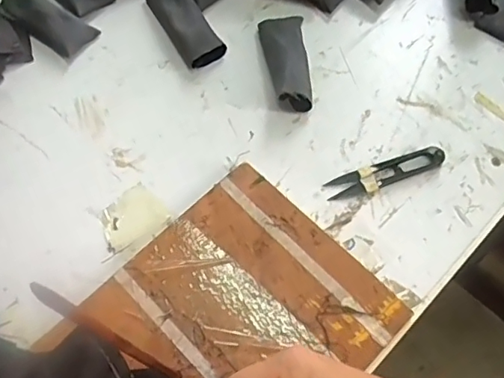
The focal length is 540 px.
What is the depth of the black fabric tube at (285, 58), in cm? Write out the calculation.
Opposite edges: (284, 18), (296, 112)
Physical size: about 8.5 cm
Apparent size = sqrt((296 - 284)^2 + (112 - 18)^2) = 95 px
Depth = focal length * physical size / apparent size = 540 * 8.5 / 95 = 48.3 cm
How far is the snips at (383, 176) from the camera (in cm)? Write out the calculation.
Opposite edges: (324, 187), (442, 149)
Physical size: about 10.2 cm
Apparent size = sqrt((442 - 324)^2 + (187 - 149)^2) = 124 px
Depth = focal length * physical size / apparent size = 540 * 10.2 / 124 = 44.4 cm
